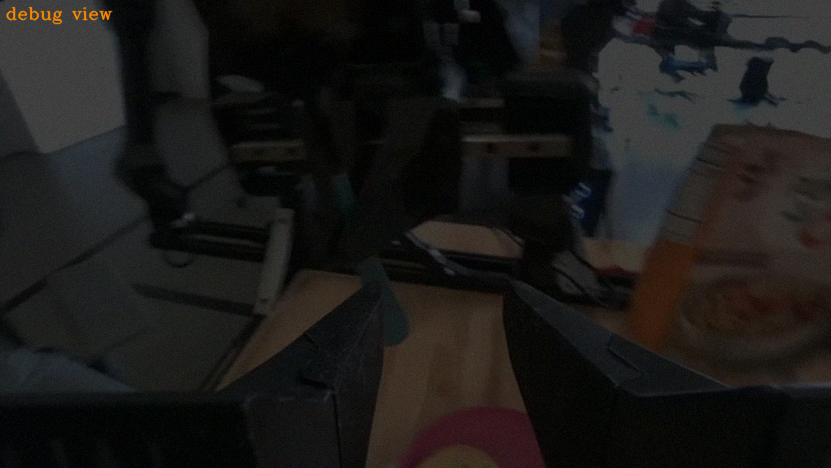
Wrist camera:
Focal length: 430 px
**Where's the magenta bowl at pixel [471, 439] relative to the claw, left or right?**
right

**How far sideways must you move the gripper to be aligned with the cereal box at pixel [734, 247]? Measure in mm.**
right by 290mm

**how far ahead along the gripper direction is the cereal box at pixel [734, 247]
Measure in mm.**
282mm

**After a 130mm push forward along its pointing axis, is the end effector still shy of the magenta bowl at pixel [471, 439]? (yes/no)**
yes

